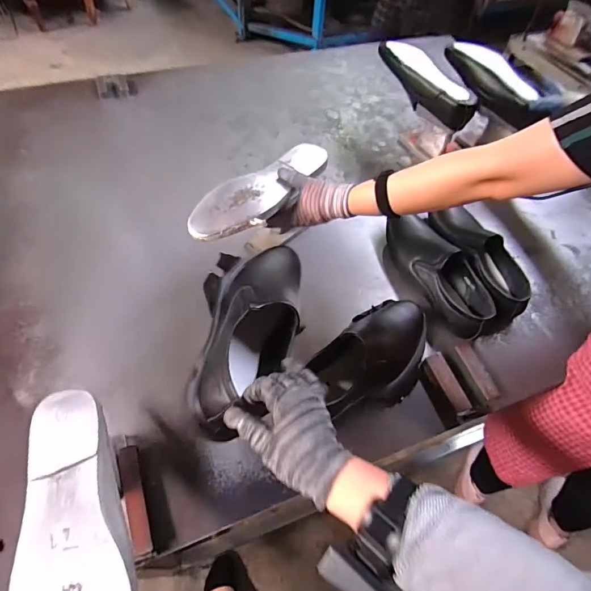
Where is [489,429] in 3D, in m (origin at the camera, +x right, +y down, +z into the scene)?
(0.433, 0.300, 0.897)

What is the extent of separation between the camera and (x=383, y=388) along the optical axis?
650 millimetres

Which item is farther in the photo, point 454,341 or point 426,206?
point 454,341

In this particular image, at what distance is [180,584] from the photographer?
108.5 centimetres

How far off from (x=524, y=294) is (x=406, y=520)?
572 mm

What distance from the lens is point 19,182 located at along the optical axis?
2.885ft

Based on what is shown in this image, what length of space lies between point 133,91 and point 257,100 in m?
0.336

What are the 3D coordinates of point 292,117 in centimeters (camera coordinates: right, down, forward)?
(-0.8, -47.7, 107.3)

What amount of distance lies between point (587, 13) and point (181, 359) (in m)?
1.411

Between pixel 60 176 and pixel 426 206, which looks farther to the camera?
pixel 60 176

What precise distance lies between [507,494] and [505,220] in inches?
39.15

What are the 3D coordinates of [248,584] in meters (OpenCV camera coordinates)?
(-0.131, 0.799, 1.110)

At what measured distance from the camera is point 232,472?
1.901 ft

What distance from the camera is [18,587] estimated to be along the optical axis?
0.346 metres

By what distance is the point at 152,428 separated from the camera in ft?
1.963

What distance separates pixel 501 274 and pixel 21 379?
87.6cm

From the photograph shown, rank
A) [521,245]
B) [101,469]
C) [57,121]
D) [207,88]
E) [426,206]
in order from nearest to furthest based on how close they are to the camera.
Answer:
[101,469]
[426,206]
[521,245]
[57,121]
[207,88]

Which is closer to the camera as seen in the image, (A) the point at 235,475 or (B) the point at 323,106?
(A) the point at 235,475

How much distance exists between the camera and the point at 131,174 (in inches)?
36.12

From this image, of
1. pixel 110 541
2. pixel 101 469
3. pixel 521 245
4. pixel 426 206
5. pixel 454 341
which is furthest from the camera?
pixel 521 245

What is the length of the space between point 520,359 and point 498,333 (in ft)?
0.188

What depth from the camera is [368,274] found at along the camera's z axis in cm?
81.1

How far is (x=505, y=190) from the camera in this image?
0.513 metres
